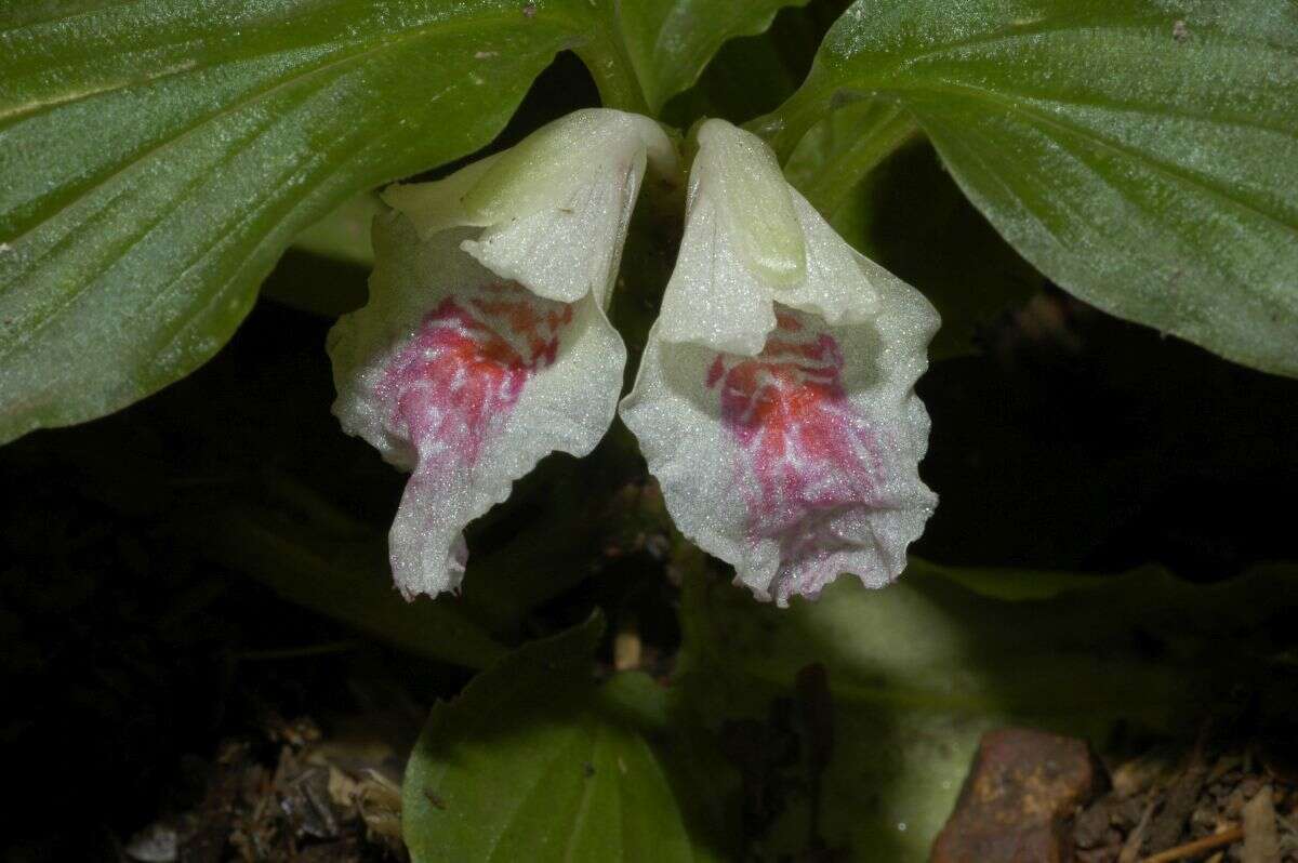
The longest visible dimension of the white flower at (492, 327) is 0.033 metres.
The flower pair at (707, 384) is approximately 0.036 metres in width.
For the white flower at (492, 327), the width is 0.017 metres.
